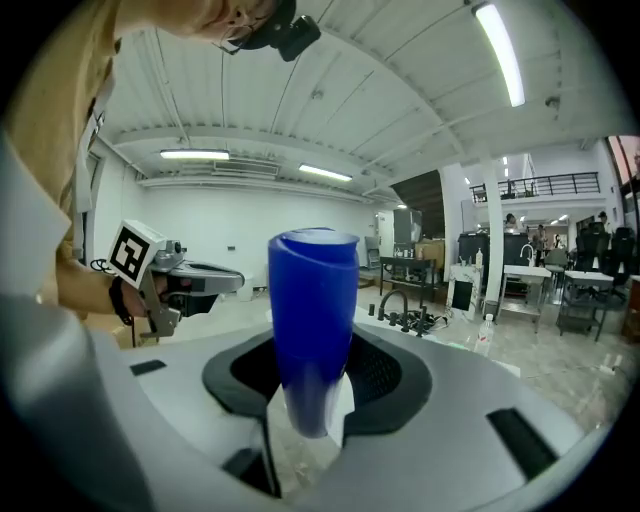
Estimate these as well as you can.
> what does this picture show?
a fisheye view of a gripper holding a blue container in a large white room, with a person holding a second gripper at the left.
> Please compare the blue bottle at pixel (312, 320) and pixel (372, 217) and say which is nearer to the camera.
blue bottle at pixel (312, 320)
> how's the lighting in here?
bright, from ceiling strip lights
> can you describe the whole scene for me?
a gripper is holding a blue, bottle-like container in a big room with white walls and a ribbed white ceiling. on the left, a person in a tan top holds another gripper with a black and white marker on it. tables, a black faucet and other furniture are in the background, with a railed upper level on the right.
